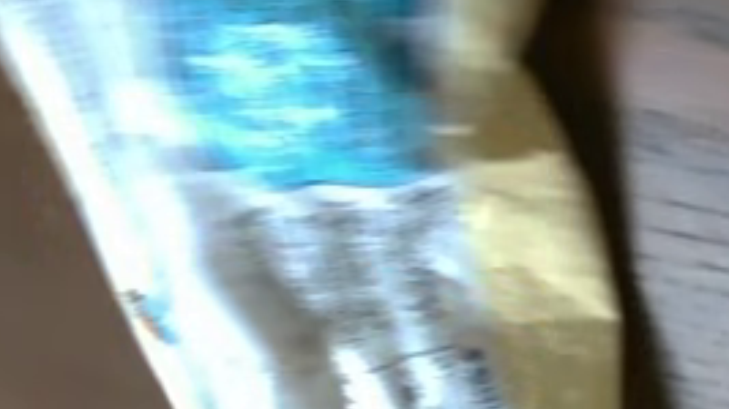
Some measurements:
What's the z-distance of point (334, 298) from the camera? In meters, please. around 0.159 meters
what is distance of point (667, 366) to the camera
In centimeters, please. around 16.8 centimeters
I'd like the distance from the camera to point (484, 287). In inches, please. around 6.0 inches
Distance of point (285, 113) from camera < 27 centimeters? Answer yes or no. yes
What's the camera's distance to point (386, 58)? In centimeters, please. around 13.5 centimeters
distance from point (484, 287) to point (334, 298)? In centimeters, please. around 2.7 centimeters
